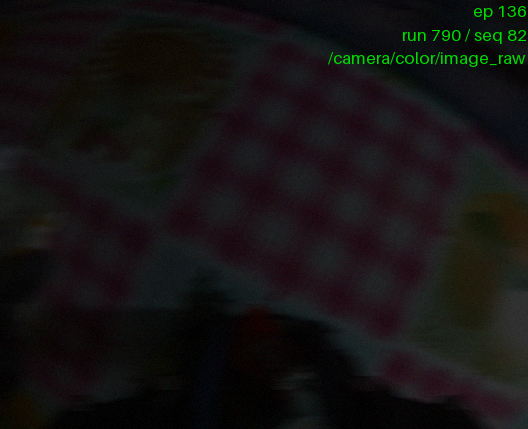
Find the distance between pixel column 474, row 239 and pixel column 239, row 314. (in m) 0.129
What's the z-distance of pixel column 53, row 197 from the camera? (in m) 0.126
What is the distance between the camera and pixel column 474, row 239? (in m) 0.128
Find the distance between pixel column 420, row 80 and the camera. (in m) 0.142
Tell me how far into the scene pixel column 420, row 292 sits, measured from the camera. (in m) 0.124
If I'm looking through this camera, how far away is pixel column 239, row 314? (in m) 0.124
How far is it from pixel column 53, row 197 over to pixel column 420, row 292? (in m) 0.193
